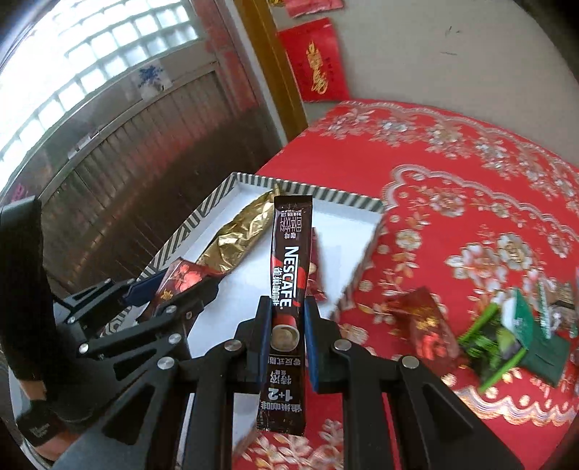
Which of the red flowered cloth at (470, 180) or point (124, 301) is the shorter distance from the camera?
Answer: Point (124, 301).
Quick one: point (224, 333) nearer the lens than point (460, 178)? Return a boolean.
Answer: True
Please tell me whether point (279, 418) or point (378, 297) is farther from the camera.
Answer: Point (378, 297) is farther.
Depth of point (165, 293) from the viewer? Measure in cm.
Answer: Roughly 14.9 centimetres.
camera to point (283, 375) distance pls
Measure in cm.
Answer: The depth is 9.6 centimetres.
What's the 3D distance the red flowered cloth at (470, 180) to point (283, 375)? Measure in cm.
Answer: Looks like 32.9 centimetres.
